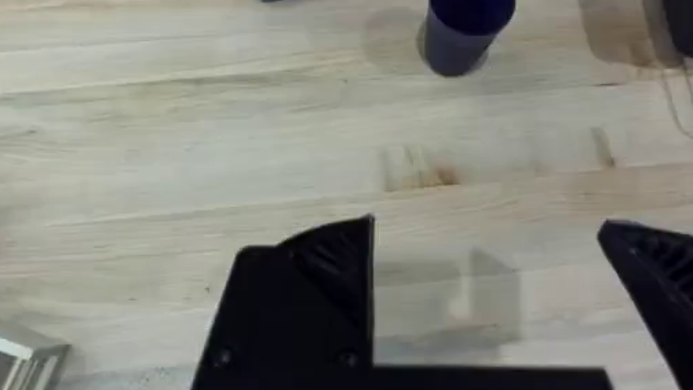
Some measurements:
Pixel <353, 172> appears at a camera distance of 50.1 cm.
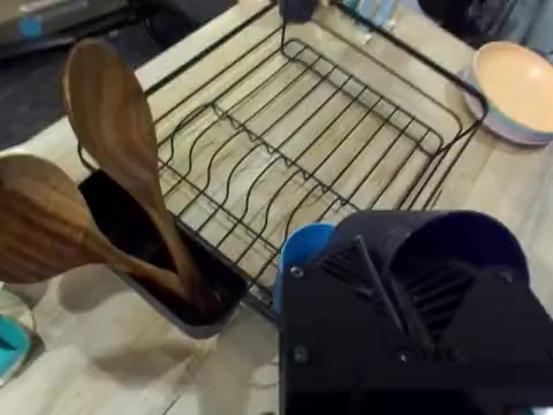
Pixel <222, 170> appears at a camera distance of 51.3 cm.
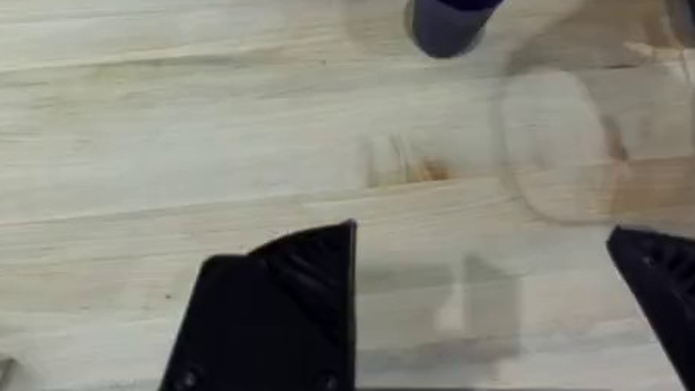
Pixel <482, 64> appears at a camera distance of 52.1 cm.
